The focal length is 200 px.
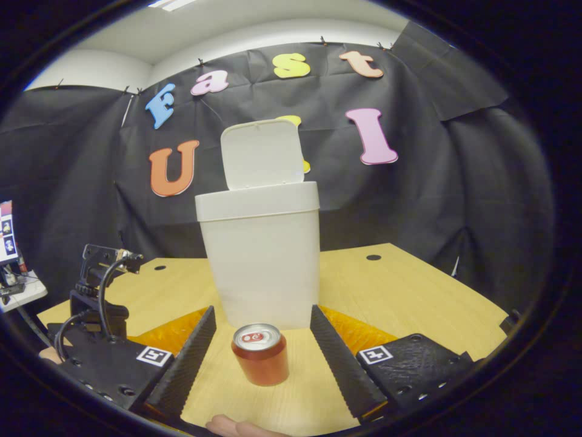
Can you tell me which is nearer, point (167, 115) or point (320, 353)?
point (320, 353)

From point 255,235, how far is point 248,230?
12mm

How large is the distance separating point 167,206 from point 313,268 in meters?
0.823

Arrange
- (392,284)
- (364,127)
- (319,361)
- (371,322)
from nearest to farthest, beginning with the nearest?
(319,361) < (371,322) < (392,284) < (364,127)

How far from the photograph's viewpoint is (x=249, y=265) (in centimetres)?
28.4

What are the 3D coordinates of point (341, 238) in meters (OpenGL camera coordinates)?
(0.205, -0.091, -0.774)

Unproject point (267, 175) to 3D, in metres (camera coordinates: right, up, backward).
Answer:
(-0.053, 0.115, -0.445)

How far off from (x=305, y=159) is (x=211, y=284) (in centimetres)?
61.6

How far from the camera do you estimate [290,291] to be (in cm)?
29.5

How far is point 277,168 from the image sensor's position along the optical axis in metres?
0.441

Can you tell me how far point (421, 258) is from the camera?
0.732 m

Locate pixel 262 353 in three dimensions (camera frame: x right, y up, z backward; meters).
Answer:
(-0.022, -0.146, -0.143)

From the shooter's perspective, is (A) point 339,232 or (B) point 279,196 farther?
(A) point 339,232

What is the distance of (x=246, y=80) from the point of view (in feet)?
2.422

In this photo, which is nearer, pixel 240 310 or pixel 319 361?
pixel 319 361

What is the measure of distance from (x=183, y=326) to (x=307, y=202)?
223 millimetres

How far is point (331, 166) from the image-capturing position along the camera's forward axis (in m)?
0.735

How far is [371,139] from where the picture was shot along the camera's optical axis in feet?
2.238

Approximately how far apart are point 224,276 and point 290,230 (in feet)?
0.451

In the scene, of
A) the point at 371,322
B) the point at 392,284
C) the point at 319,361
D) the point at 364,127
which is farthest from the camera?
the point at 364,127

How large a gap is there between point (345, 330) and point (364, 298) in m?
0.336

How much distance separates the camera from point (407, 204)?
711mm

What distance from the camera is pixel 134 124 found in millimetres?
766
